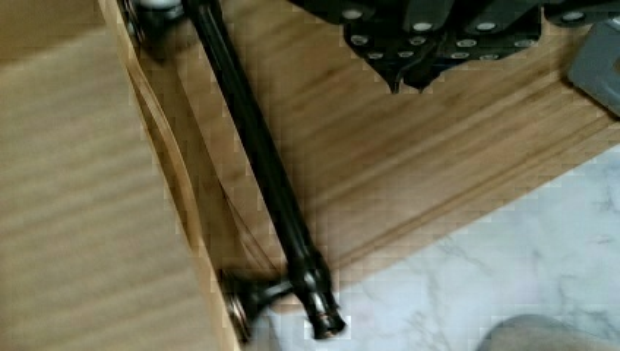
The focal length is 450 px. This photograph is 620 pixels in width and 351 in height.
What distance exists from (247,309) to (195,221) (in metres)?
0.064

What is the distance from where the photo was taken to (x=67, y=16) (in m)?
0.381

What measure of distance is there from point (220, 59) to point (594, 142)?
11.80 inches

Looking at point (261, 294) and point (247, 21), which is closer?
point (261, 294)

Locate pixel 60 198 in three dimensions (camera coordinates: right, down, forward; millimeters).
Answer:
(-218, 24, 386)

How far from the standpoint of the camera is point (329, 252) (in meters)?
0.367

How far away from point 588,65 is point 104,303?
0.421 meters

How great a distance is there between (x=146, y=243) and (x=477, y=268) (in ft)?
0.886

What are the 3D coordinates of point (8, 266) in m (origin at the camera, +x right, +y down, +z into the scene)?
(-0.261, 0.082, 0.382)

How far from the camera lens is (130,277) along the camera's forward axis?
371mm

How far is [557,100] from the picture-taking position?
14.46 inches

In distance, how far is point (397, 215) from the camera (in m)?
0.367

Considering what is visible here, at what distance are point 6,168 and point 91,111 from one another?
0.089m

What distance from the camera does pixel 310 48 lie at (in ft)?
1.296

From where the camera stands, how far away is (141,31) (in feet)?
1.063

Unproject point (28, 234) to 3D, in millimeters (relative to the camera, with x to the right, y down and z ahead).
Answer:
(-245, 55, 384)

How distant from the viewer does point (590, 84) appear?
0.346 meters

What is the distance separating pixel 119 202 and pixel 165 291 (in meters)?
0.085

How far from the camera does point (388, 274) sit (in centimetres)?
36.8
